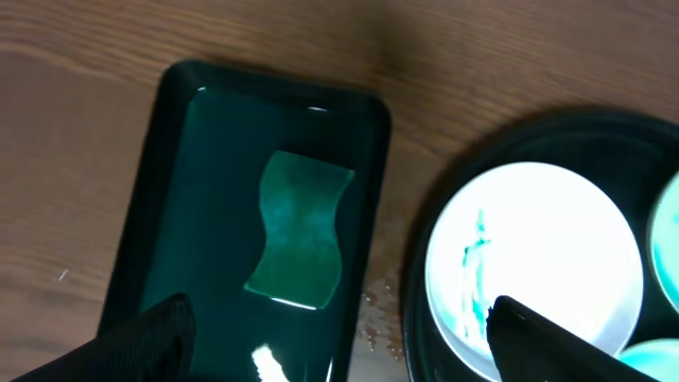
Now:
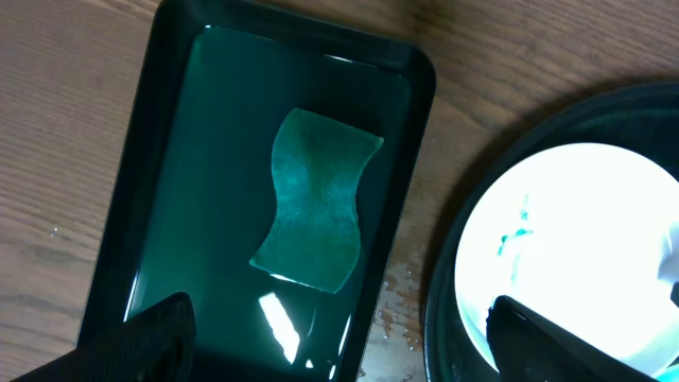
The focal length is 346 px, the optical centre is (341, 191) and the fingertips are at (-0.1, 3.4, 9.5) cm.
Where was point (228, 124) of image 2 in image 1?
[220, 168]
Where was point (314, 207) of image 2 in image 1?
[299, 234]
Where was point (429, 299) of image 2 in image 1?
[406, 310]
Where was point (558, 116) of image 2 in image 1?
[497, 142]
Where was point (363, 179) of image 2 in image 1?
[340, 207]
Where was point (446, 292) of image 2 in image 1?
[421, 302]
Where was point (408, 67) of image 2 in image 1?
[369, 111]
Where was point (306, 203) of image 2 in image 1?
[291, 230]
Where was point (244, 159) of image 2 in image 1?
[235, 198]
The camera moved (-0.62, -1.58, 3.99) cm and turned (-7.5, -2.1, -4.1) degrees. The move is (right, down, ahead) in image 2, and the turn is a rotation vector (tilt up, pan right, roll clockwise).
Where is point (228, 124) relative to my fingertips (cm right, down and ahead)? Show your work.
Same point in image 1: (220, 168)
Lens distortion: small, but the point shifts too little to triangulate reliably
Depth by eye ≈ 26.1 cm
Right of the camera = (x − centre x) × depth / focal length = (228 − 341) × 26.1 / 346 = -8.5 cm
Down from the camera = (y − centre y) × depth / focal length = (124 − 191) × 26.1 / 346 = -5.1 cm
Offset = (right, down, depth) − fingertips = (-8.5, -5.1, 26.1) − (-0.1, 3.4, 9.5) = (-8.4, -8.5, 16.6) cm
Between the fingers? no
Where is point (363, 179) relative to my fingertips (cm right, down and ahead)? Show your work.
Same point in image 1: (340, 207)
Lens distortion: small
Corrected for the turn = (340, 207) rotated by (7.5, 2.1, 4.1) degrees = (353, 162)
Parallax in y = 162 − 179 = -17 px
Pixels from centre = 162 − 191 = -29 px
Depth = (focal length × move down − pixels from centre × move ahead) / parallax = (346 × (-1.58) − (-29) × 3.99) / (-17) = (-546.68 − (-115.71)) / (-17) = -430.97 / (-17) = 25.4 cm
Right of the camera = (x − centre x) × depth / focal length = (363 − 341) × 25.4 / 346 = 1.6 cm
Down from the camera = (y − centre y) × depth / focal length = (179 − 191) × 25.4 / 346 = -0.9 cm
Offset = (right, down, depth) − fingertips = (1.6, -0.9, 25.4) − (-0.1, 3.4, 9.5) = (1.7, -4.3, 15.9) cm
Between the fingers? no
